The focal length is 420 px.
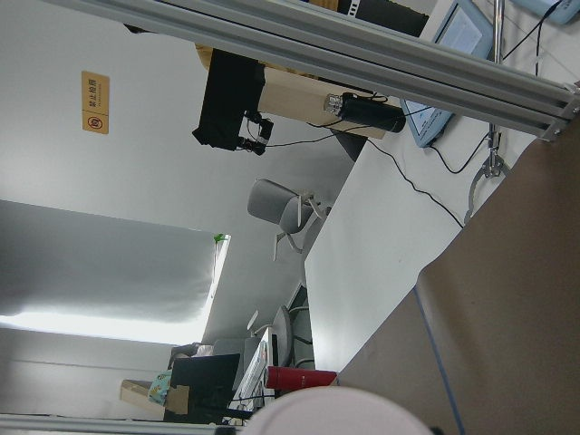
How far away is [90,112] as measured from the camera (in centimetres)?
257.5

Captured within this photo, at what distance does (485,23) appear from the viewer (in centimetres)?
84.4

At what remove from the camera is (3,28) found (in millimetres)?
2210

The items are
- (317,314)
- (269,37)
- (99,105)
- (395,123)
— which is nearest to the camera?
(269,37)

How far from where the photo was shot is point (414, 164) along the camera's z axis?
1080mm

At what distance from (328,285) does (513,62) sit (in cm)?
94.9

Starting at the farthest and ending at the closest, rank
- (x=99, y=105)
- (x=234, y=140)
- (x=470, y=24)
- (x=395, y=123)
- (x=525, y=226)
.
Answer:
(x=99, y=105)
(x=234, y=140)
(x=395, y=123)
(x=470, y=24)
(x=525, y=226)

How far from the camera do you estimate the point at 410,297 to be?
31.92 inches

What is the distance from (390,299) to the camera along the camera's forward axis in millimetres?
1087

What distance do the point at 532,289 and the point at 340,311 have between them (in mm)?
874

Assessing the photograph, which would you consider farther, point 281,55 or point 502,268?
point 502,268

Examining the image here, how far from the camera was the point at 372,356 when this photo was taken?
916 millimetres

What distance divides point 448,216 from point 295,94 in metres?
0.537

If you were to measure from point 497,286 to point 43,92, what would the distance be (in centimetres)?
269.7

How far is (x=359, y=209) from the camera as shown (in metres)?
1.366

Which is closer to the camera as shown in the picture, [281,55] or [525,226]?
[281,55]

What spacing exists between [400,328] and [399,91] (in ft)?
1.702

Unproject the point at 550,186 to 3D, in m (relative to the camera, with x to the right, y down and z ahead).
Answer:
(0.337, -0.039, 0.542)

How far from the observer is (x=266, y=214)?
9.319 ft

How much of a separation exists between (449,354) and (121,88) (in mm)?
2413

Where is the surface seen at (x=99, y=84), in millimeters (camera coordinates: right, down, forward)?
(-1126, -771, 2457)

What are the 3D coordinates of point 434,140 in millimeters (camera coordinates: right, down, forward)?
(346, -181, 1010)
